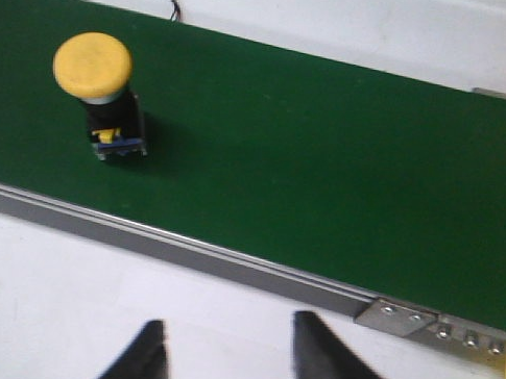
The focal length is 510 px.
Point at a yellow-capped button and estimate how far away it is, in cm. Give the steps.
Pixel: (93, 62)
Opposite edges: (53, 65), (131, 65)
Span in pixels = 131 - 53 = 78 px
Physical span ≈ 3.6 cm
Distance from the camera = focal length · physical span / span in pixels = 510 · 3.6 / 78 = 23.5 cm
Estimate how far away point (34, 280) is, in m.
0.360
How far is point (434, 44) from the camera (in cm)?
42.9
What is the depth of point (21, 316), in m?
0.351
